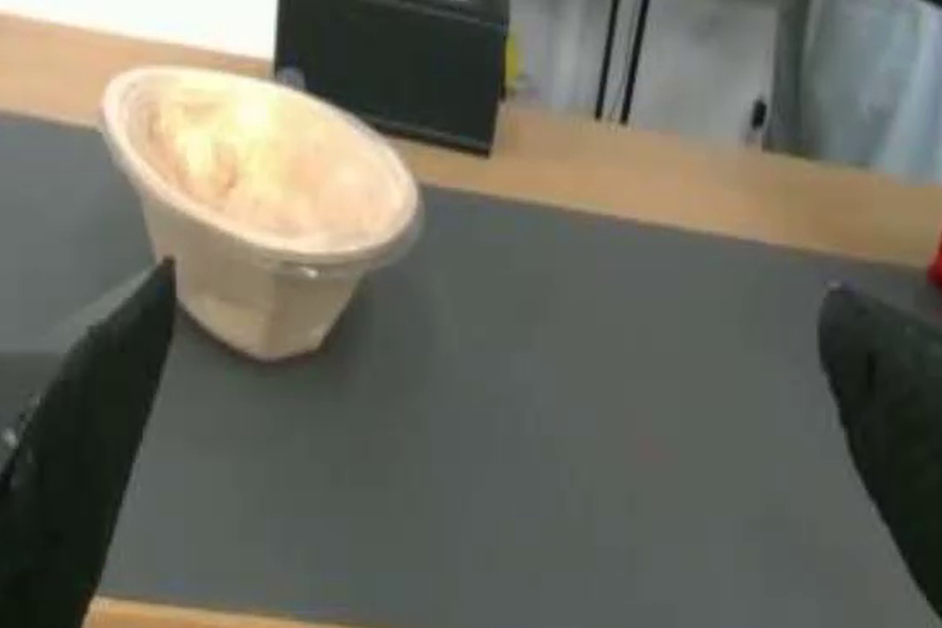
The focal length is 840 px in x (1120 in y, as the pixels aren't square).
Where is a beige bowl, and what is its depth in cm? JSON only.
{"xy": [274, 197], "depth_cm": 49.4}
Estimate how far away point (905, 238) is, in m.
0.78
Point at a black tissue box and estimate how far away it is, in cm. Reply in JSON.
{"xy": [411, 59], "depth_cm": 72.5}
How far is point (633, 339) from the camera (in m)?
0.51
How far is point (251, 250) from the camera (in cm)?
35.4
